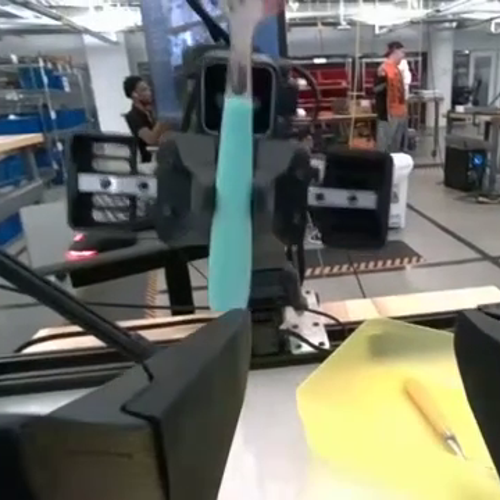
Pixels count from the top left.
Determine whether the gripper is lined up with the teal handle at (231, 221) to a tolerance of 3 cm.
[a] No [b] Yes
a
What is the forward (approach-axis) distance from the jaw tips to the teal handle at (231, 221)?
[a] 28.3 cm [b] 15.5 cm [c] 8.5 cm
c
